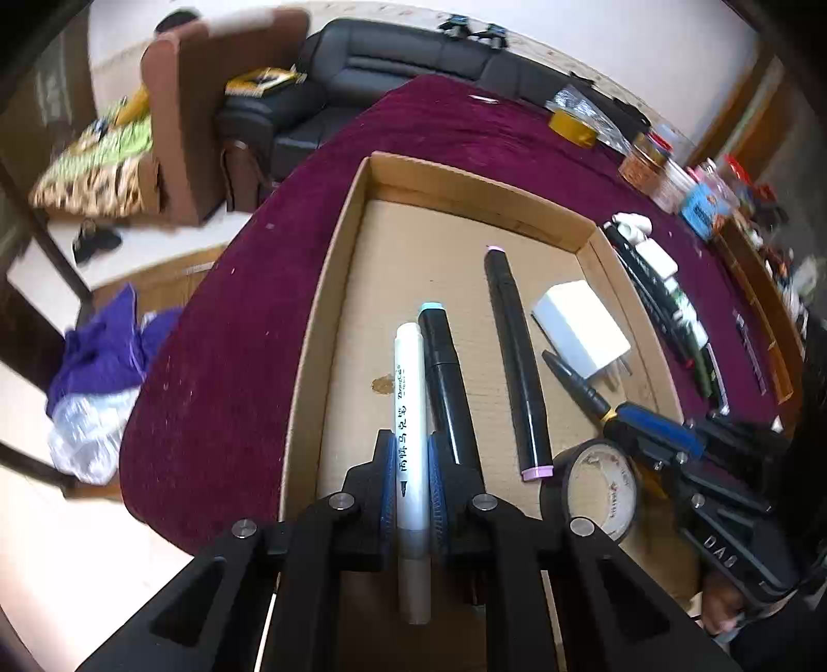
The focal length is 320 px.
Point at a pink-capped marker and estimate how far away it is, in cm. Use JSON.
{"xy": [517, 362], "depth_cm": 15.6}
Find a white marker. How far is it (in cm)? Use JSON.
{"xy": [412, 414], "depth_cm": 12.6}
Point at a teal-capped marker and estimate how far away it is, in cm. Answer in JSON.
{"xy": [445, 383], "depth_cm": 13.9}
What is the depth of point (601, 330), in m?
0.165
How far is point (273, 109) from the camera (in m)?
0.815
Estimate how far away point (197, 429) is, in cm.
11.8
